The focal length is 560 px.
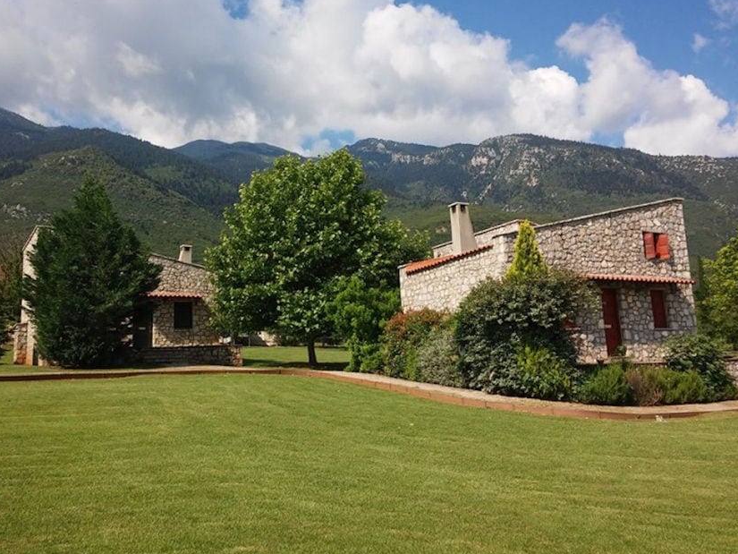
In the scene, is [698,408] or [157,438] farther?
[698,408]

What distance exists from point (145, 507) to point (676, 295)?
1867 centimetres

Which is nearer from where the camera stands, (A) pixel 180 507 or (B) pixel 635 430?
(A) pixel 180 507

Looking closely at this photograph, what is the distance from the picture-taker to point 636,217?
18580 mm

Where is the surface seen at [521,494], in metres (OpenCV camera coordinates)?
(1.50, 2.15, 5.50)

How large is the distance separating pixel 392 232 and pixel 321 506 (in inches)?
734

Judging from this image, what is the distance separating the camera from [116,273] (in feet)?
70.8

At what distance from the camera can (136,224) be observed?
72.2 m

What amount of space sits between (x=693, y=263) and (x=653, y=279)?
196ft

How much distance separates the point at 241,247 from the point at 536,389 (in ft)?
46.0

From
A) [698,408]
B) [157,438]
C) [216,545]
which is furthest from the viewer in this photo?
[698,408]

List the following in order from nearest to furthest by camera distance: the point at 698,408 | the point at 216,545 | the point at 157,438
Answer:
the point at 216,545 < the point at 157,438 < the point at 698,408

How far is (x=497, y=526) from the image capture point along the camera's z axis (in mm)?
4526

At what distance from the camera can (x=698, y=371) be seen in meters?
13.9

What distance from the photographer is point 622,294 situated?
17610 mm

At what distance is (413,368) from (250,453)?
10.5 metres

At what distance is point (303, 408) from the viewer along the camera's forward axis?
10734mm

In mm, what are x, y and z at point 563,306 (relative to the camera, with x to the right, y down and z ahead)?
(4584, 696, 13114)

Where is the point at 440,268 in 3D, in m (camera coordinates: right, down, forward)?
(2.36, -0.27, 18.29)

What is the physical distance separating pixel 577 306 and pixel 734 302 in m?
31.8

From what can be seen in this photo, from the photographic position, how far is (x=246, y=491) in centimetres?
514

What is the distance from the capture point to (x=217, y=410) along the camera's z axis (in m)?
10.2

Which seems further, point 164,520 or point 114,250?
point 114,250
